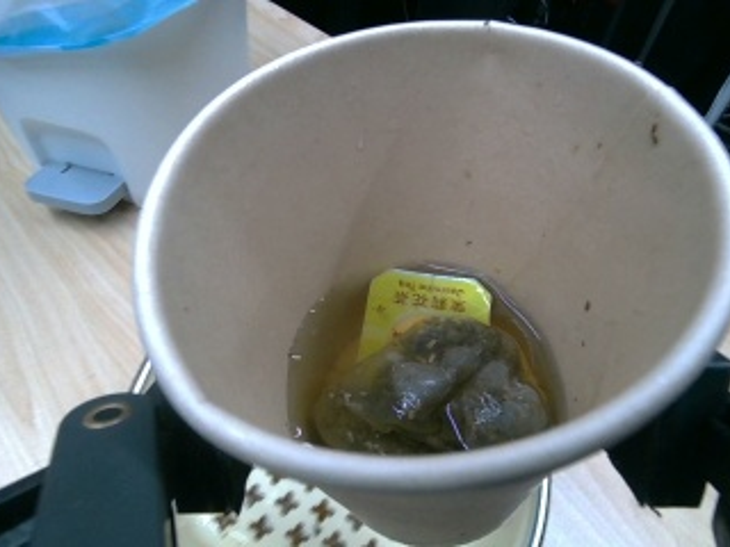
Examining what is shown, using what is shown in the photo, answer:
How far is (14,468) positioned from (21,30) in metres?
0.25

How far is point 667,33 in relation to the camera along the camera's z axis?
1.72 metres

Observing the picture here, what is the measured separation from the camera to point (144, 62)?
325mm

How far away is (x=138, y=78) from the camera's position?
331 mm

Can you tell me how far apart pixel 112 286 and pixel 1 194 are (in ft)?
0.49

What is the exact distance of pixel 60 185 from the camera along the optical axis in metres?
0.38

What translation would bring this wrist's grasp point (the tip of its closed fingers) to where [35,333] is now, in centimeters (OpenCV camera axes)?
(-22.7, 3.3, 21.6)

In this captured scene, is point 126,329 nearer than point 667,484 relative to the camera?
No

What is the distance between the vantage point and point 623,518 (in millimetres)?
276

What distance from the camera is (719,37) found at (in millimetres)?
1671

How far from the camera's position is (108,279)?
0.36 meters

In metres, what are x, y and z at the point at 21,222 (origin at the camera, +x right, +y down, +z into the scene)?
(-0.269, -0.040, 0.394)

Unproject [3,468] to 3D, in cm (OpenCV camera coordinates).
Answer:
(-19.5, 10.6, 27.1)

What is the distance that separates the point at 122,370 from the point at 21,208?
189 mm

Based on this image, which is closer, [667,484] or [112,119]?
[667,484]

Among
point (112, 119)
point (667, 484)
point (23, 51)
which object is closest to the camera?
point (667, 484)

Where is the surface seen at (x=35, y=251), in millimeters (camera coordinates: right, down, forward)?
(-246, -16, 375)

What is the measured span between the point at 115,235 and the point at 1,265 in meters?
0.08

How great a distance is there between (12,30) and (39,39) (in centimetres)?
1.7

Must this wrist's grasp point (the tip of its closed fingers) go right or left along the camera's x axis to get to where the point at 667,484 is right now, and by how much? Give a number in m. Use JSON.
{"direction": "right", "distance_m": 0.030}

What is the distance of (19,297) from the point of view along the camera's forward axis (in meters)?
0.35

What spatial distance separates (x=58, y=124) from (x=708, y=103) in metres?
2.16

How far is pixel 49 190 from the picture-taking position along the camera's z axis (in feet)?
1.24

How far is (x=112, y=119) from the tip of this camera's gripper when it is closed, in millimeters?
323

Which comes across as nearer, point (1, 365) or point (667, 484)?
point (667, 484)

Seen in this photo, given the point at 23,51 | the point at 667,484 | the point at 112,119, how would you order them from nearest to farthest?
1. the point at 667,484
2. the point at 23,51
3. the point at 112,119

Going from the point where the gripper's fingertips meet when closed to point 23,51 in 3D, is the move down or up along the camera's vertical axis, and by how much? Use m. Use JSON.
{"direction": "up", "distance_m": 0.139}
